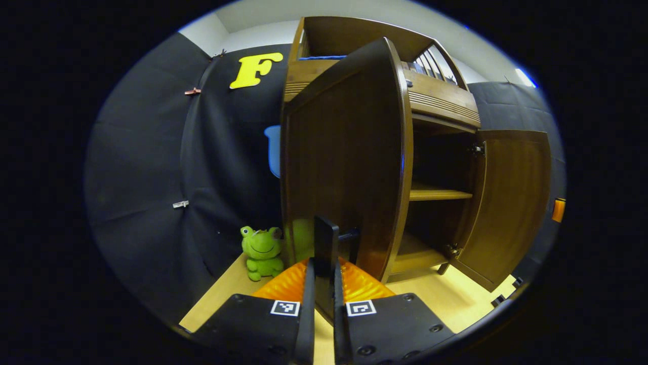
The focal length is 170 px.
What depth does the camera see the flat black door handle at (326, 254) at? approx. 0.109 meters
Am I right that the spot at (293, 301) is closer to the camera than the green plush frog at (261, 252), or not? yes
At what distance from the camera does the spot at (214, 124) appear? approx. 0.673 meters
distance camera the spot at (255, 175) approx. 0.779 meters
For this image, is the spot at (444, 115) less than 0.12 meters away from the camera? no
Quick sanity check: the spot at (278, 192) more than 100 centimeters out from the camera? no
